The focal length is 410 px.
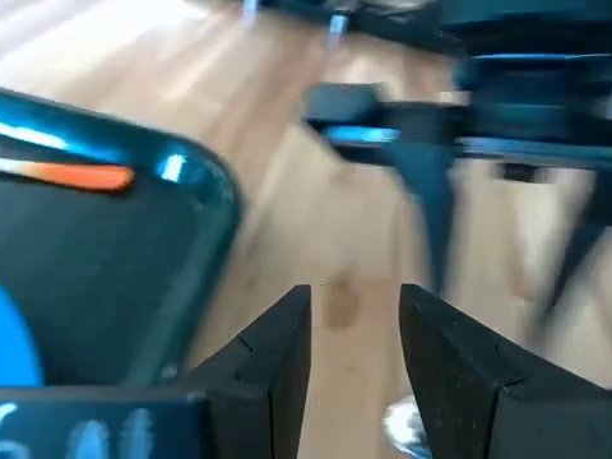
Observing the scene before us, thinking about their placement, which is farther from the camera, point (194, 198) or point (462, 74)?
point (194, 198)

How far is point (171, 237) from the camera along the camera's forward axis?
0.754 ft

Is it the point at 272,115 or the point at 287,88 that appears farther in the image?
the point at 287,88

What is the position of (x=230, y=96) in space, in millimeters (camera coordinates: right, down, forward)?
(-64, -113, 355)

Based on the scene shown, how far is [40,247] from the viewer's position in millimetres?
209

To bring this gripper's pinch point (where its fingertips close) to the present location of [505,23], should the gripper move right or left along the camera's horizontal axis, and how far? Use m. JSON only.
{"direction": "right", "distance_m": 0.044}

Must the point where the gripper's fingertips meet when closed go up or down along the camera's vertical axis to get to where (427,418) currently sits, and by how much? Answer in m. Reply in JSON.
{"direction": "down", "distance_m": 0.019}

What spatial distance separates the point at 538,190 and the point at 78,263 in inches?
13.61

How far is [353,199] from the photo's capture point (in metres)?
0.287

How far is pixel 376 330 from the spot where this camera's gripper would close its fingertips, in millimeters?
110

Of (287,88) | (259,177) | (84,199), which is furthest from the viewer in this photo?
(287,88)

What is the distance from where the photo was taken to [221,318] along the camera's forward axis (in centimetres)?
20.0

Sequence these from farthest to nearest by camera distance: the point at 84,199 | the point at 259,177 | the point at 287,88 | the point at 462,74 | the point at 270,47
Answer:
the point at 270,47 → the point at 287,88 → the point at 259,177 → the point at 84,199 → the point at 462,74

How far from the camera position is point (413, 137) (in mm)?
160

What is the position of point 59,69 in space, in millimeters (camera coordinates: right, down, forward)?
(-195, -126, 332)

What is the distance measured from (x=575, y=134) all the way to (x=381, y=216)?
147mm

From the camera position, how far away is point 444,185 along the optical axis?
0.158 m

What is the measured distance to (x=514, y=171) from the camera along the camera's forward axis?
0.163 m

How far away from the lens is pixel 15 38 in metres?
0.353

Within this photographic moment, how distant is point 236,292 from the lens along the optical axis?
213mm

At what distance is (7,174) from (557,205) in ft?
1.282

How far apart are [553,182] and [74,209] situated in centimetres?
37.4

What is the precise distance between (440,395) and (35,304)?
182 millimetres

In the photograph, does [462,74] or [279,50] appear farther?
[279,50]

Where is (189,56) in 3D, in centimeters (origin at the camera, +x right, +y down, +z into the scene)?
(-10.9, -16.2, 39.3)

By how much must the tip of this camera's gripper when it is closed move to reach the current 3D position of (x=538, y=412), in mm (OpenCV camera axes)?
(14, 2, -60)

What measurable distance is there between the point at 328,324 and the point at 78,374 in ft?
0.365
